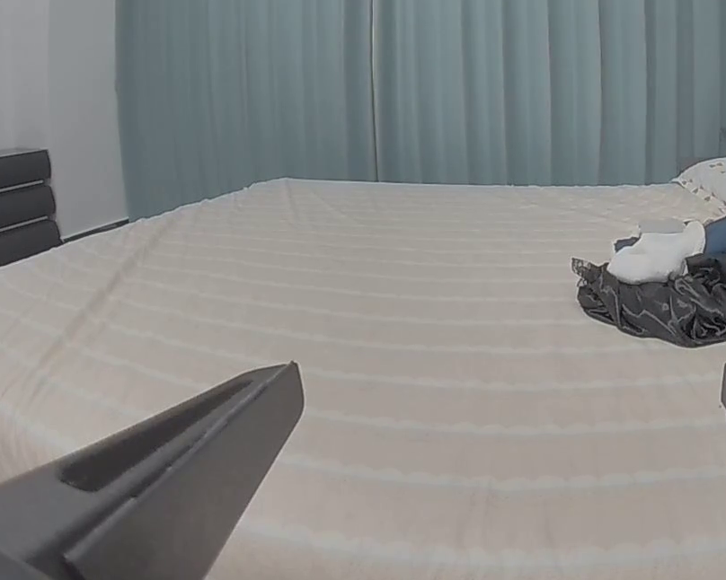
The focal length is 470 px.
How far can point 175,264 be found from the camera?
1017 mm

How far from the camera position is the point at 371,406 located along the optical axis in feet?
1.80

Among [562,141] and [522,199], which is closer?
[522,199]

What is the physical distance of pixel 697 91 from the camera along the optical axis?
143.6 centimetres

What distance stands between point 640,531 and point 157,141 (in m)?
2.79

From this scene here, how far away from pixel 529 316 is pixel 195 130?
225.0cm

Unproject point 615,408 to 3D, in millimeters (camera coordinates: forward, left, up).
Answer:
(468, -261, -142)

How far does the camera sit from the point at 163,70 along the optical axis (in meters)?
2.37

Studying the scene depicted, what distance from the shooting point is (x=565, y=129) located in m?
1.71

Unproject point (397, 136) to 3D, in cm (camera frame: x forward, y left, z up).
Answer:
(200.2, -13.6, 67.1)

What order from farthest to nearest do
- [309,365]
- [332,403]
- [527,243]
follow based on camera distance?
[527,243] → [309,365] → [332,403]

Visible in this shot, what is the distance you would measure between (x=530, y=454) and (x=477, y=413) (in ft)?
0.27

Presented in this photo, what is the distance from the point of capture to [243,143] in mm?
2331

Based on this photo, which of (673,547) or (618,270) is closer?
(673,547)

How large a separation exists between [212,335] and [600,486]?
0.56 m

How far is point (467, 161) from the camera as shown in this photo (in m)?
1.93

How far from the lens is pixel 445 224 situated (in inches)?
46.70

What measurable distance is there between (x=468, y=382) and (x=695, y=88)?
173.3 cm

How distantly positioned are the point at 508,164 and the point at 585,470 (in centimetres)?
166.8

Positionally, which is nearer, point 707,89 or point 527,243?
point 527,243

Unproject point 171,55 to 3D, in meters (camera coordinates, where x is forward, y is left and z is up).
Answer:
(2.313, 1.098, 1.165)

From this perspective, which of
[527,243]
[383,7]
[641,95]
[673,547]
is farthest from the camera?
[383,7]

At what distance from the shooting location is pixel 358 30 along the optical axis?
1.87m
